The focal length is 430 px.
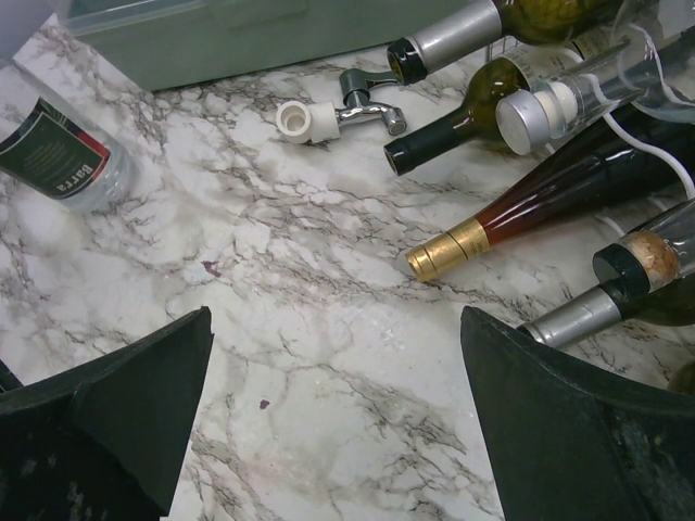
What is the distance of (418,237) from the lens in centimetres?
38.9

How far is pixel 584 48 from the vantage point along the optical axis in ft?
0.90

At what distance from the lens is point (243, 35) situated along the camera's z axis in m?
0.44

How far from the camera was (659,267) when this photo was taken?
0.20 meters

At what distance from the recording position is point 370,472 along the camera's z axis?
332mm

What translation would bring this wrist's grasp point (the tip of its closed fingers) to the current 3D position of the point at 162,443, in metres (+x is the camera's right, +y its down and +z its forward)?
(-0.044, 0.028, -0.038)

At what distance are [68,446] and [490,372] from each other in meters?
0.10

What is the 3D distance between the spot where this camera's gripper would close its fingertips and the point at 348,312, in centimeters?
23.2

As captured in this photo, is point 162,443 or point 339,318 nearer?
point 162,443

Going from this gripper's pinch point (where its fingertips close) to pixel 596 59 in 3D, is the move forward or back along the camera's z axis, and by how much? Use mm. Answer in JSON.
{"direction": "forward", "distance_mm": 76}

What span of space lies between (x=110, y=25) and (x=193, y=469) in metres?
0.43

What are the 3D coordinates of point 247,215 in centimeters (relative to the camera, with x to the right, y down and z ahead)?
(-10.7, -5.0, 43.9)

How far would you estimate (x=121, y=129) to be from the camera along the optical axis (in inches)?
20.69

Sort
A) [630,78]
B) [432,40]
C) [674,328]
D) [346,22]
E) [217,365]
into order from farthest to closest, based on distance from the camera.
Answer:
[346,22] > [217,365] > [674,328] > [432,40] > [630,78]

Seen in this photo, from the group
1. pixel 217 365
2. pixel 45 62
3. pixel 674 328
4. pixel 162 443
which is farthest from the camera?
pixel 45 62

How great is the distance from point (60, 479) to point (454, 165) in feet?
1.27

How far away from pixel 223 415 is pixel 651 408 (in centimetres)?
36.8

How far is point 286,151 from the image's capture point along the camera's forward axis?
45.6 centimetres

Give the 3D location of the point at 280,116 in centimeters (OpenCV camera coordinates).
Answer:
(-6.7, -13.9, 40.3)

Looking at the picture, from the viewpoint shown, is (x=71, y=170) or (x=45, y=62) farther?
(x=45, y=62)

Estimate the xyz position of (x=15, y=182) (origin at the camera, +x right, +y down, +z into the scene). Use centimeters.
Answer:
(-42.9, -10.3, 53.9)

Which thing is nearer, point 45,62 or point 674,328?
point 674,328

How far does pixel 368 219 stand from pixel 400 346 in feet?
0.41

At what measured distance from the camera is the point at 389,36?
457 mm

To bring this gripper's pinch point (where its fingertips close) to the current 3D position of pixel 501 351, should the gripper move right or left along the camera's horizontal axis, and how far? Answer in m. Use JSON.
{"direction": "right", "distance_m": 0.044}

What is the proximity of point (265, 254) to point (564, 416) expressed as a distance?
0.37 m

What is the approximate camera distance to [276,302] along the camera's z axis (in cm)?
39.9
